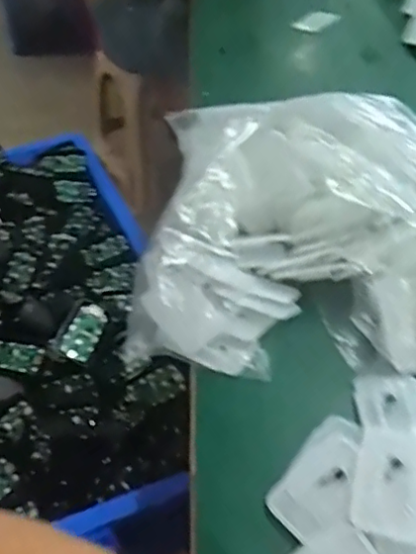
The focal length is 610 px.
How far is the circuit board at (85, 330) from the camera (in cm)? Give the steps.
Opposite edges: (100, 307), (68, 358)
True size ≈ 6.6 cm
Size in the image = √((100 − 68)² + (358 − 307)²) = 60 px
Depth = focal length × true size ÷ size in the image = 610 × 6.6 ÷ 60 = 67.1 cm
